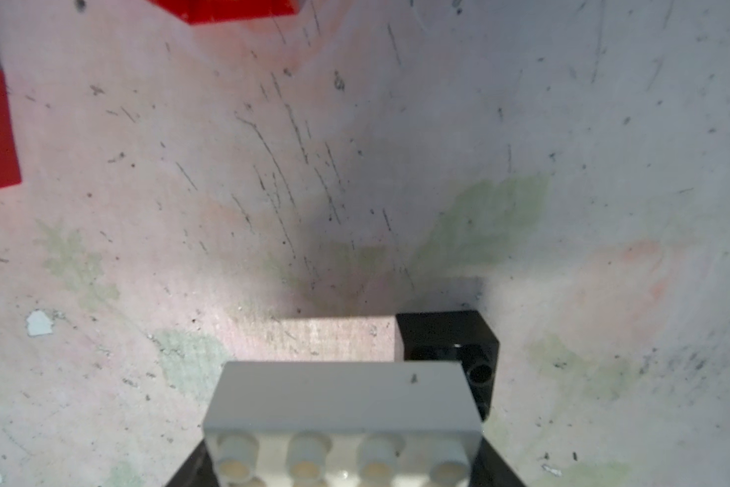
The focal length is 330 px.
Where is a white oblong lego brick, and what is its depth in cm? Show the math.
Location: (235, 463)
Edges: (232, 483), (240, 434)
Span in pixels = √((240 - 232)² + (483 - 434)²) = 50 px
Physical span ≈ 1.1 cm
Distance from the camera = focal length × physical span / span in pixels = 330 × 1.1 / 50 = 7.3 cm
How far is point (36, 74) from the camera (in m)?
0.101
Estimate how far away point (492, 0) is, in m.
0.095
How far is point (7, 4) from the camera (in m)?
0.096
